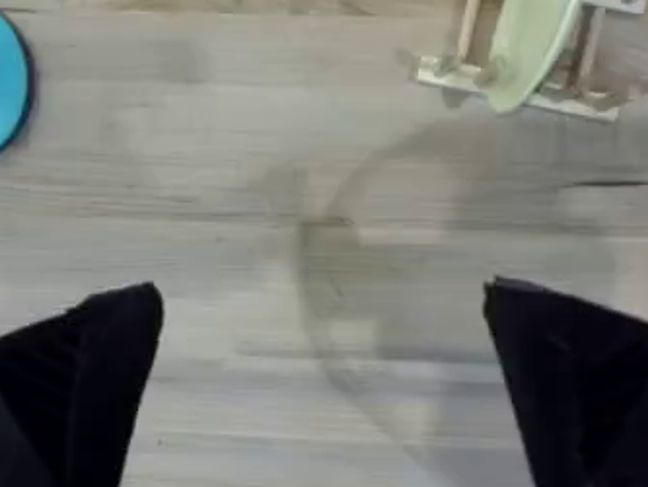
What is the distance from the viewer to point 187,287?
47.8 cm

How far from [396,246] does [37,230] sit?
0.792ft

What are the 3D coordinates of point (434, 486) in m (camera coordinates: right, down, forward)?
(0.075, 0.163, 0.480)

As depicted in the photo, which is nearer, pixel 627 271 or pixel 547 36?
pixel 547 36

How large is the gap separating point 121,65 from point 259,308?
18.6 cm

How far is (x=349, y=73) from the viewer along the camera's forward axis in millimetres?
464

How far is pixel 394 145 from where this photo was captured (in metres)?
0.47

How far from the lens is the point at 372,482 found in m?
0.48

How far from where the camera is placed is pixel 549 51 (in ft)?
1.14

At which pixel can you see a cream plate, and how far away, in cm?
(543, 0), 37.3 cm

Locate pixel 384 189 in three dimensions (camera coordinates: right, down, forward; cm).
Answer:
(3.9, -3.5, 46.8)

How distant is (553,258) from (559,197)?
0.129ft

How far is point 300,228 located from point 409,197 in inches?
2.94

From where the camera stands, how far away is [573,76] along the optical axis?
1.487 feet

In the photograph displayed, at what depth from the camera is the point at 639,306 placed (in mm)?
466

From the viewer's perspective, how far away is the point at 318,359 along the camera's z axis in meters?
0.48

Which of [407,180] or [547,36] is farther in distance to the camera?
[407,180]
